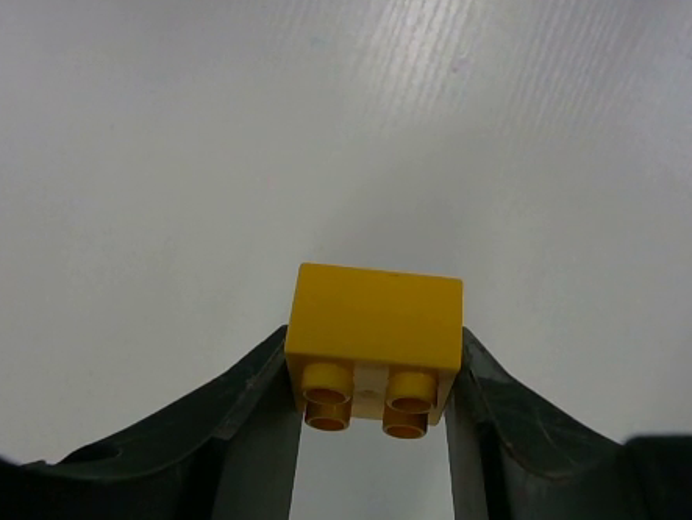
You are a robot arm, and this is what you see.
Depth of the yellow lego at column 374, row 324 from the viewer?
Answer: About 10.9 centimeters.
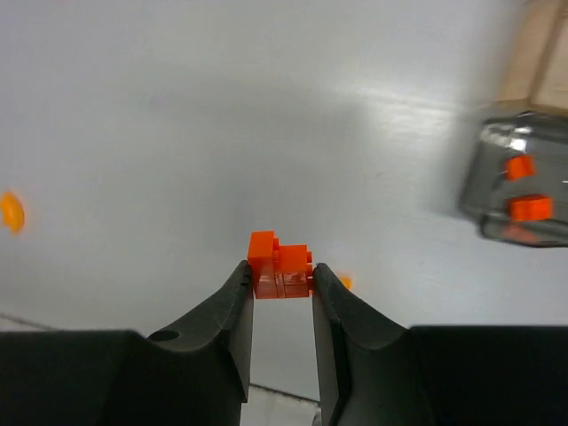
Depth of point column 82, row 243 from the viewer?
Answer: About 34.6 centimeters.
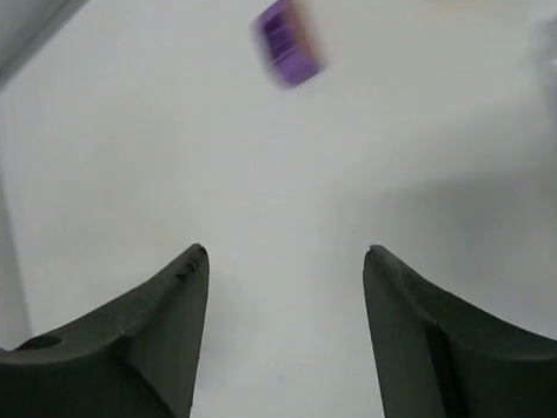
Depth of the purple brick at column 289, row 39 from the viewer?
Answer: About 32.3 centimeters.
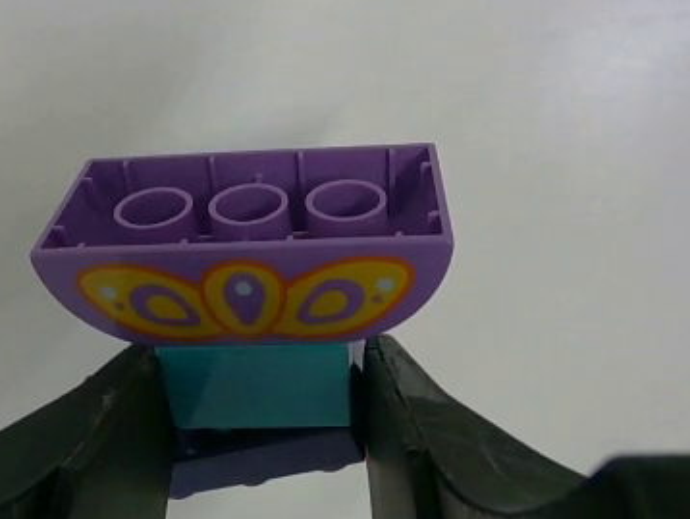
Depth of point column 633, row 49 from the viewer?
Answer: About 20.9 centimeters.
